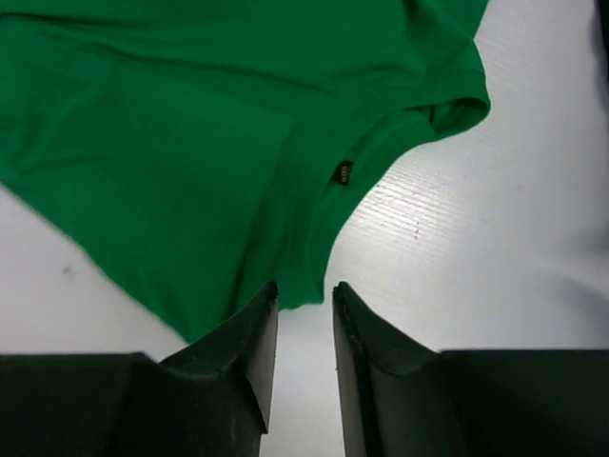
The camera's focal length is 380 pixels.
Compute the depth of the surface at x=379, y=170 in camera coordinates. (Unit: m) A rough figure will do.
Around 0.26m.

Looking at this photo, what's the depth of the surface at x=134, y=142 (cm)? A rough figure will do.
25cm, roughly.

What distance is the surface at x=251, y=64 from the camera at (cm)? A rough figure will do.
Around 24cm.

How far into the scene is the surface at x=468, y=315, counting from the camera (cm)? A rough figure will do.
That's 28cm.

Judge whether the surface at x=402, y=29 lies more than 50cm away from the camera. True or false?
false

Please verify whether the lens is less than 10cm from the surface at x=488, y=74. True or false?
false

